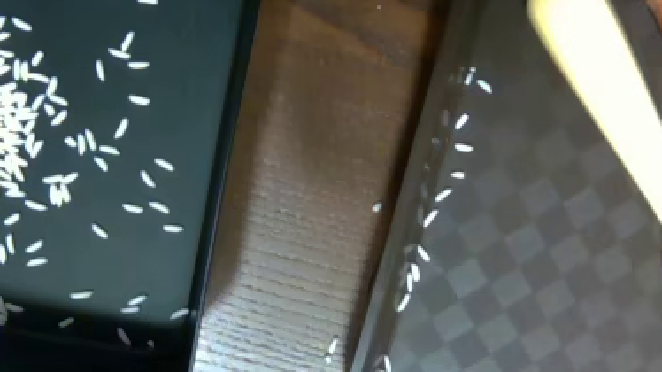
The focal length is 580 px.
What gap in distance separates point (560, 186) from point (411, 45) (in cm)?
7.4

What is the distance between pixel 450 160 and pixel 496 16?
5.1 cm

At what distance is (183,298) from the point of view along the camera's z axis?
0.670 ft

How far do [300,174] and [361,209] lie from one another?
1.00 inches

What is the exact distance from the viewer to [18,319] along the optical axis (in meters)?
0.202

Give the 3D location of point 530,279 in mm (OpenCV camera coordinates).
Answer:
(74, 35, 209)

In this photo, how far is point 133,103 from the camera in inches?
7.72

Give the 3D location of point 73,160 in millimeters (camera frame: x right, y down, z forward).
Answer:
(-86, -8, 197)

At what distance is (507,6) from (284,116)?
8.5cm

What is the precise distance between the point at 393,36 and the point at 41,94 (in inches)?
4.69

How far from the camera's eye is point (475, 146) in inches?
7.99

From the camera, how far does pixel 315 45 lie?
0.656ft

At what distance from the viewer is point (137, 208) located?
0.200m

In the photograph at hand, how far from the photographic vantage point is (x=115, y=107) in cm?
19.6

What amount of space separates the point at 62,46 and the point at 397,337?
15.2cm

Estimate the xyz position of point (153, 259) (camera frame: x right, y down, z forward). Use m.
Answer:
(-0.062, 0.026, 0.202)

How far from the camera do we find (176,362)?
0.199 meters

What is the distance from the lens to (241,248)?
0.207m
